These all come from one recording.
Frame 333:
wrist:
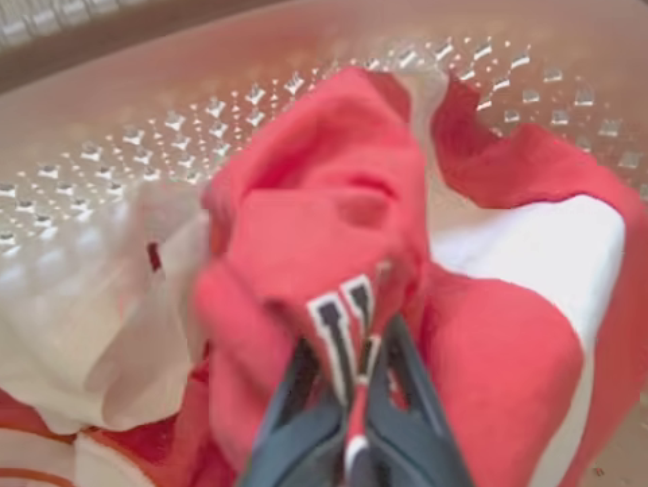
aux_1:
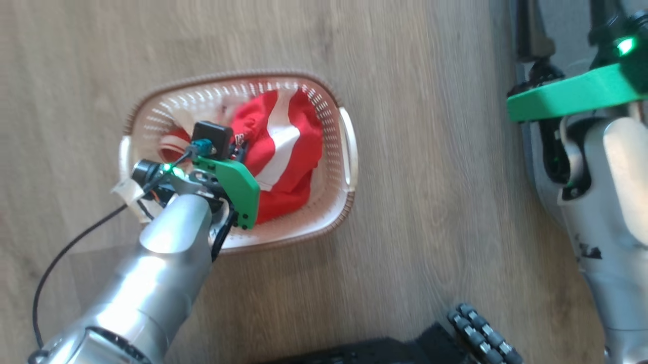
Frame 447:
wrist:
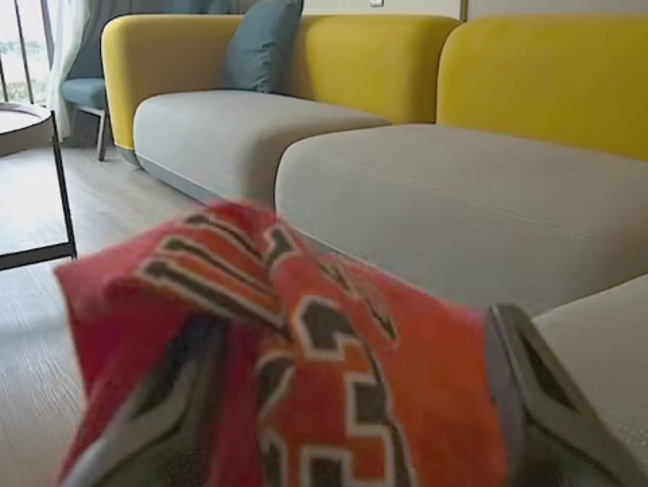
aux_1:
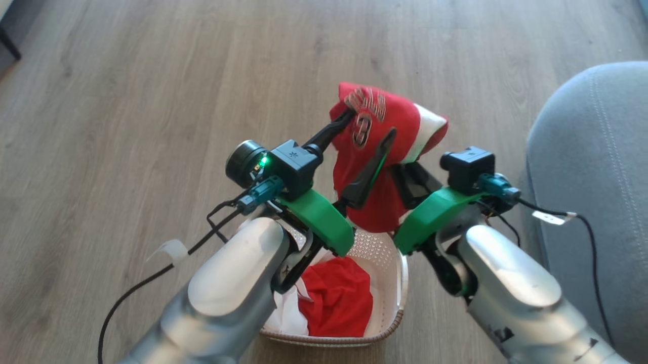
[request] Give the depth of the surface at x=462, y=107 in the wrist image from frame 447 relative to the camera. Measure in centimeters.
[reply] About 191.8 centimeters.
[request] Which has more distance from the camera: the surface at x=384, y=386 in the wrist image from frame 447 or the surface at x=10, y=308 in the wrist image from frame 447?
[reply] The surface at x=10, y=308 in the wrist image from frame 447.
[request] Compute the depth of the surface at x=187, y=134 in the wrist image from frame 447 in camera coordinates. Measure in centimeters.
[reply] About 224.7 centimeters.
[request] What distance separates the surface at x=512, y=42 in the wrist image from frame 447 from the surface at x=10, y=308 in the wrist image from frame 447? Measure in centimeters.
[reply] About 142.7 centimeters.
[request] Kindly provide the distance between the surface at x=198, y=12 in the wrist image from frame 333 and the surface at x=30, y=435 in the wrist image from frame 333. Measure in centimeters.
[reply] About 16.3 centimeters.
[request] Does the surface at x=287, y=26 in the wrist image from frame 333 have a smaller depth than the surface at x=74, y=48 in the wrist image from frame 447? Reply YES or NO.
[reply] YES.
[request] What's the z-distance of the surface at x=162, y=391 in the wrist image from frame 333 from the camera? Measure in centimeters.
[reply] About 21.2 centimeters.
